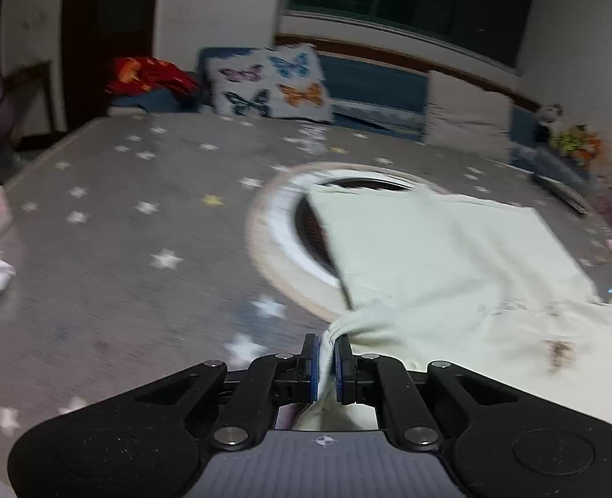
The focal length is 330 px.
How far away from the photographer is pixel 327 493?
43mm

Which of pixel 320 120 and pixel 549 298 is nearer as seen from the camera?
pixel 549 298

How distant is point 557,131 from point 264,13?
2.080 m

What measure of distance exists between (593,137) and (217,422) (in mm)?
2375

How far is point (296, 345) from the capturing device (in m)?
0.231

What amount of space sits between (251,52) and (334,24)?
96.6 cm

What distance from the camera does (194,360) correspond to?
0.209m

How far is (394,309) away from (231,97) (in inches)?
59.31

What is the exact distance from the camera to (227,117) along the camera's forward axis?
61.1 centimetres

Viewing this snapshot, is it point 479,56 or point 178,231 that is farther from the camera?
point 479,56

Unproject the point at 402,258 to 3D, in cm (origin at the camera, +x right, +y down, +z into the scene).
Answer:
(9.9, 0.9, 32.6)

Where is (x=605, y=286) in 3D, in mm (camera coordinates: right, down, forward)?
(454, 52, 339)

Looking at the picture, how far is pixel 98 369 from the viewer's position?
0.615ft

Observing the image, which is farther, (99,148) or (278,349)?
(99,148)

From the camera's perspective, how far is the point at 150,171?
1.351ft

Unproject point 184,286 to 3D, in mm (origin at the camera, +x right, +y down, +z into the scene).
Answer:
(-103, 30, 262)

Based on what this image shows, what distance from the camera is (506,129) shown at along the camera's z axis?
5.543 ft

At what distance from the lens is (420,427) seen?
60mm

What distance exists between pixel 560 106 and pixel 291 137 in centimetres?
235.7

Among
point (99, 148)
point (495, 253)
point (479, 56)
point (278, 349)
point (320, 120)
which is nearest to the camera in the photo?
point (278, 349)

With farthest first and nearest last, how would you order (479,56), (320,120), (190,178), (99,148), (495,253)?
(479,56) > (320,120) > (99,148) > (190,178) > (495,253)

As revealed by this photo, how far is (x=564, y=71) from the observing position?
158.0 centimetres

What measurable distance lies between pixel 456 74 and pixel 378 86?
2.851ft
